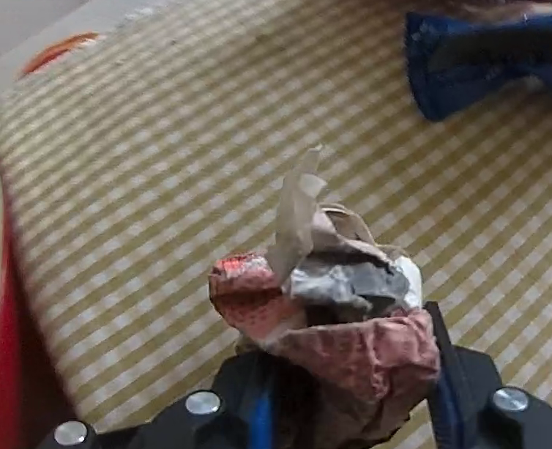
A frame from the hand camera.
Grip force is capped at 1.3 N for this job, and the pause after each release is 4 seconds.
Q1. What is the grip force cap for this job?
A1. The grip force is capped at 1.3 N.

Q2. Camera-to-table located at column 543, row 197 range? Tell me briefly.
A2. 16.9 cm or so.

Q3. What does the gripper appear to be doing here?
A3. Holding crumpled trash

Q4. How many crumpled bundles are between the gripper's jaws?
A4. One

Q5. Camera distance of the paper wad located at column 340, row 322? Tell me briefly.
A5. Estimated at 9.1 cm.

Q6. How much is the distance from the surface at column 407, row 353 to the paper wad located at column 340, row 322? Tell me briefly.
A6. They're about 1.6 cm apart.

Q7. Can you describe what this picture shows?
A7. A black gripper holds a crumpled pinkish and grey wad over a tan-and-white checked cloth, with a dark blue item near the upper right.

